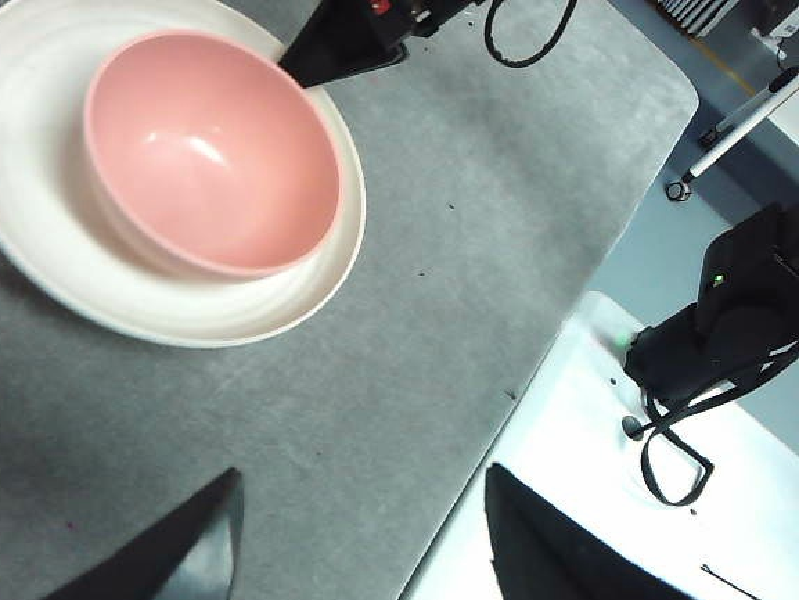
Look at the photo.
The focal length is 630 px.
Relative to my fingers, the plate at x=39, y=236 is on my left.
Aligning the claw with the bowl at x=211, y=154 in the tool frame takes 9.8 cm to the left and 3.8 cm up.
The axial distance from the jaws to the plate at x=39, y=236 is 20.7 cm.
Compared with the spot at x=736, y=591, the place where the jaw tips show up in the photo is higher.
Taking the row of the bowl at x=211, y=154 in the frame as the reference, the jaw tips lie below it.
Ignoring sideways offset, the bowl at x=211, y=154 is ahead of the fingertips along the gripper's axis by 30.1 cm.
